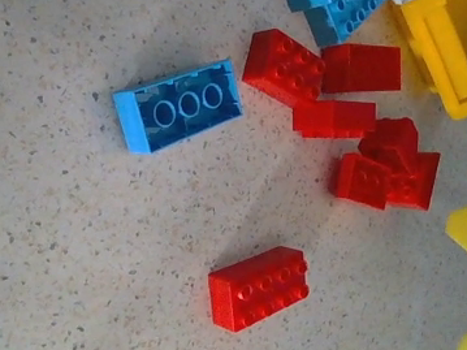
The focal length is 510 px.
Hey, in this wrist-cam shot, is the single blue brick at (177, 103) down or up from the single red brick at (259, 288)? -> Up
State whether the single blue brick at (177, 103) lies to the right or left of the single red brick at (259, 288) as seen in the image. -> Left
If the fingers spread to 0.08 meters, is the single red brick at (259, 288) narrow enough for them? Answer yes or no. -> Yes
